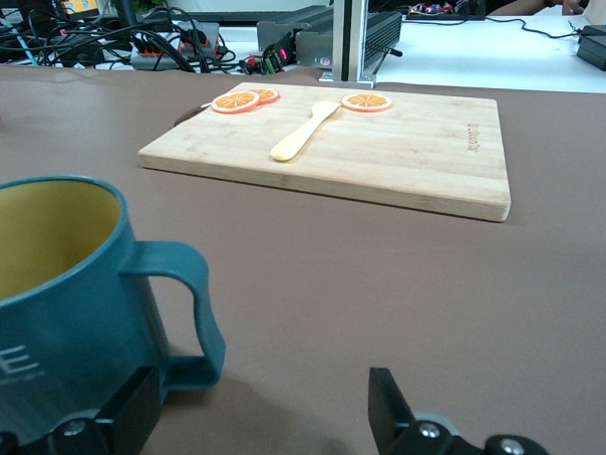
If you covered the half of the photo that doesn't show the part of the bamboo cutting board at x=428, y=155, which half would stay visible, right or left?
Right
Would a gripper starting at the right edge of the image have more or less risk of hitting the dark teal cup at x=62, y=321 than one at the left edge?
Less
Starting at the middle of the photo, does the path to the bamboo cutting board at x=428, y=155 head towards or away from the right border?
Towards
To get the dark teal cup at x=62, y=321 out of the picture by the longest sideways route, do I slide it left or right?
Right
